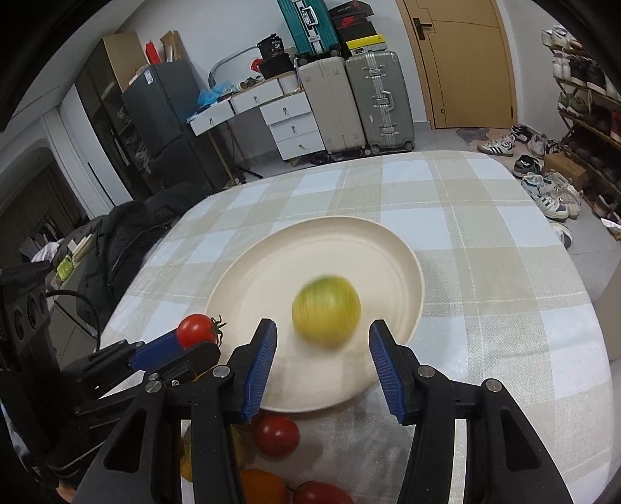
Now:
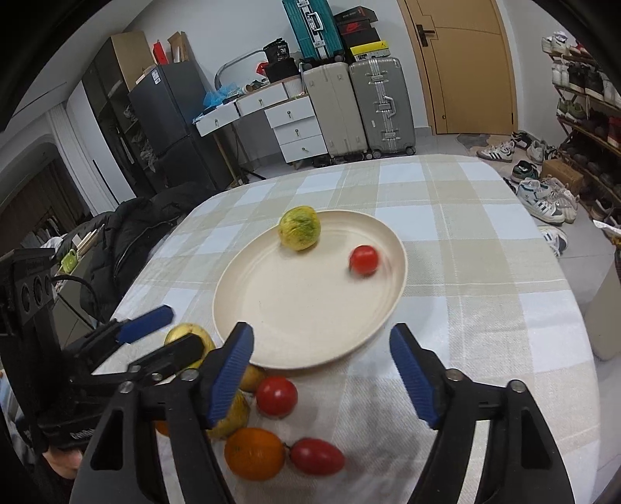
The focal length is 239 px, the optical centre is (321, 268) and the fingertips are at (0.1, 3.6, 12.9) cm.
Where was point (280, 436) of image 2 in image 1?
[283, 479]
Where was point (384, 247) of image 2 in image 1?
[393, 258]
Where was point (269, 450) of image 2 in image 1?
[271, 493]
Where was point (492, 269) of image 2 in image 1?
[511, 282]
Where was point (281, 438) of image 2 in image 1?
[284, 480]
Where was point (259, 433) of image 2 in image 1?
[259, 474]
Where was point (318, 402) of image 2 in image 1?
[323, 445]
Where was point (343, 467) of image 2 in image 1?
out of view
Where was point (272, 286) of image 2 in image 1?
[269, 304]
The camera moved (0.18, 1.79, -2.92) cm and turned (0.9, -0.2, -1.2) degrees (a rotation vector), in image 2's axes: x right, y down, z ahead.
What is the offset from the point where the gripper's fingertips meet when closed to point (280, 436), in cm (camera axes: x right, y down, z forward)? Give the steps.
Same point in image 1: (283, 479)
Lens distortion: too large to triangulate
Depth by eye ~ 14.4 cm
Right of the camera ~ -3.1 cm
Down from the camera ~ 12.6 cm
Offset = (right, down, depth) - fingertips = (-3.1, 12.6, 14.4) - (0.1, 3.6, 12.9) = (-3.2, 9.0, 1.5) cm
Between the fingers? no
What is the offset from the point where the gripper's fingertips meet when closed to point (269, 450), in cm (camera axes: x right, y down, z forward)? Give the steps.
Same point in image 1: (271, 493)
Lens distortion: too large to triangulate
Depth by eye ~ 11.4 cm
Right of the camera ~ -3.3 cm
Down from the camera ~ 11.4 cm
Offset = (right, down, depth) - fingertips = (-3.3, 11.4, 11.4) - (0.1, 3.6, 12.9) = (-3.4, 7.8, -1.5) cm
Between the fingers? no
